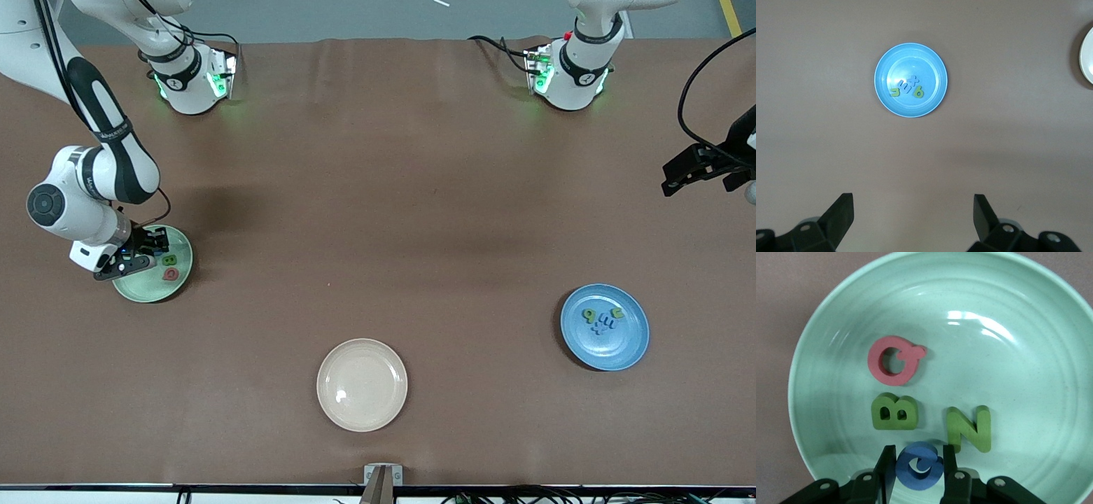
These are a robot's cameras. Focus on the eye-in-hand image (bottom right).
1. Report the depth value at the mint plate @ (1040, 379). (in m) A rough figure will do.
0.14
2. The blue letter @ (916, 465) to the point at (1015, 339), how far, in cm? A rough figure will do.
11
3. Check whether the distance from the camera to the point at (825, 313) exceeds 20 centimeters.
No
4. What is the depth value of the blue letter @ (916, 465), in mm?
157
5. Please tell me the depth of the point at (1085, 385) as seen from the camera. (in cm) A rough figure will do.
13
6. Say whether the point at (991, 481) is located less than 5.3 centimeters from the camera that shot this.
No
